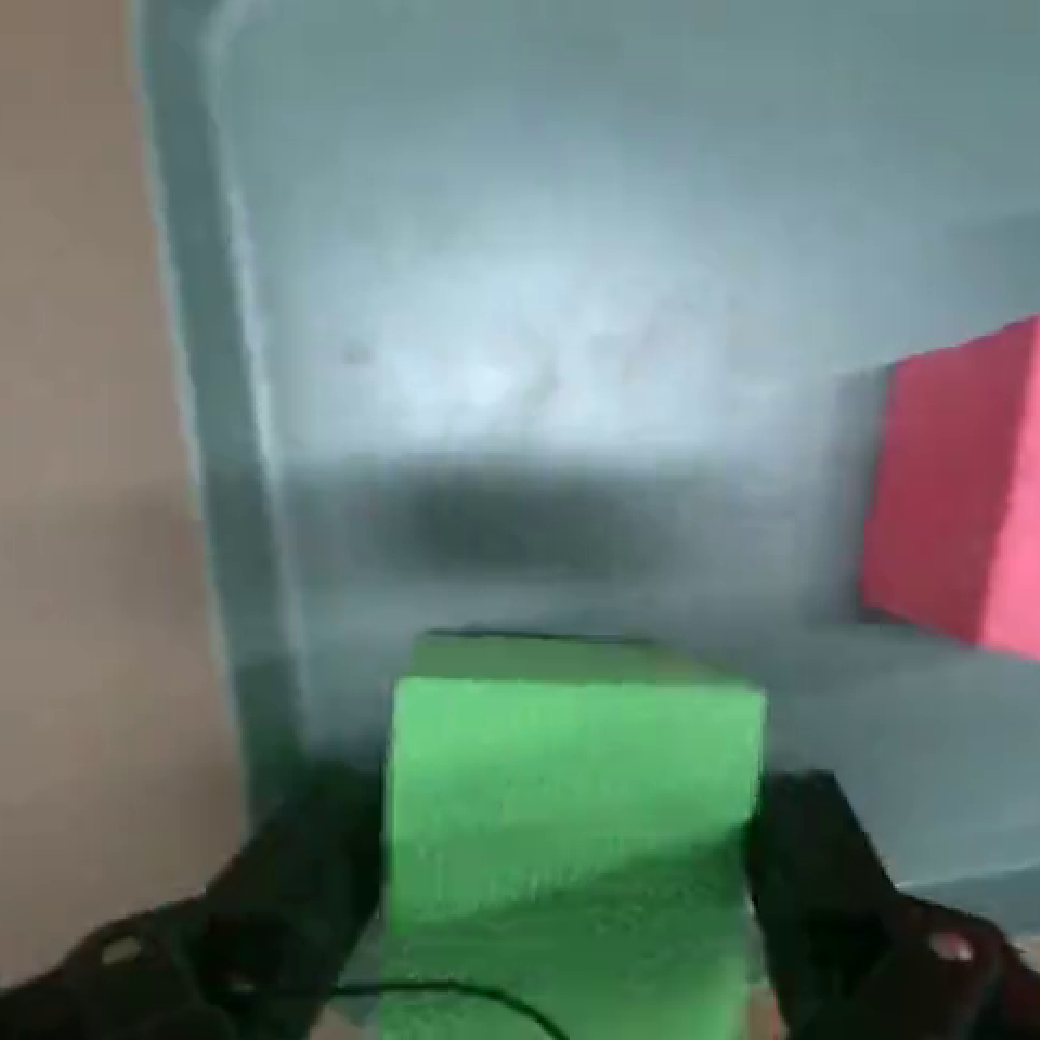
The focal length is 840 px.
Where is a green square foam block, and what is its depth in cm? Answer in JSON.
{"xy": [570, 778], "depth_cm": 12.4}
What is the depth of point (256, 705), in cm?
18.5
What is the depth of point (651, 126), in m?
0.194
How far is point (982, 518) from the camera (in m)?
0.153
